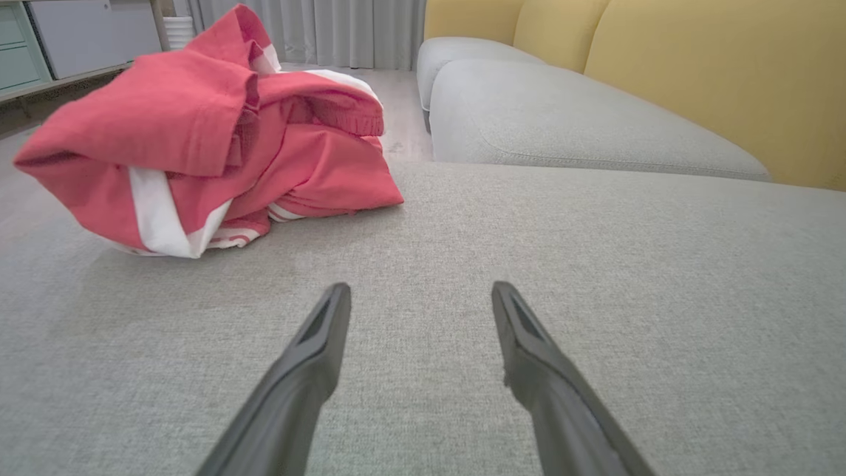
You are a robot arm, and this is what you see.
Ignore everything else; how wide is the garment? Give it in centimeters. I'd put it at 11.8 centimeters.
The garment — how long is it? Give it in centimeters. About 19.4 centimeters, I think.
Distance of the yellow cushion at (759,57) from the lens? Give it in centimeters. Roughly 70.5 centimeters.
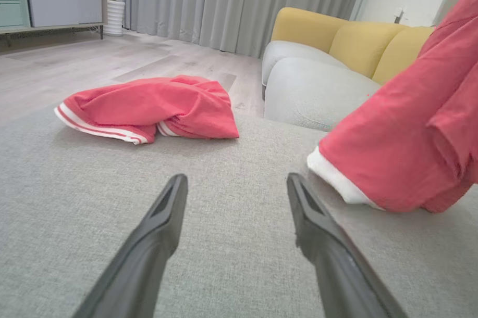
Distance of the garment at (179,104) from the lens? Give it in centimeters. Roughly 29.4 centimeters.
